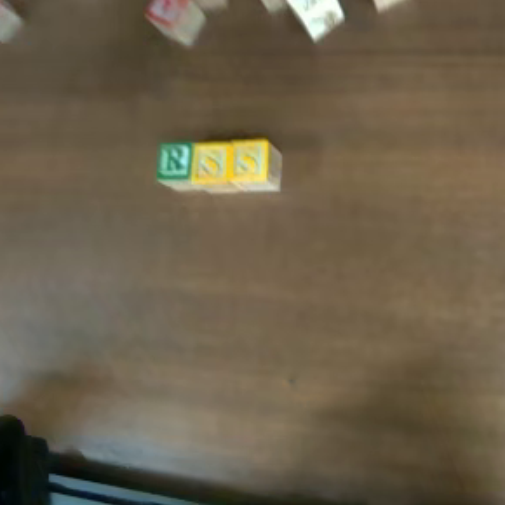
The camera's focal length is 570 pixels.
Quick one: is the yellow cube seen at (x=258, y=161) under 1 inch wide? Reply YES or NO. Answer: NO
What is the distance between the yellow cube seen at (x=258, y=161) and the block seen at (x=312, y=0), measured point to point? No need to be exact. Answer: ~5 inches
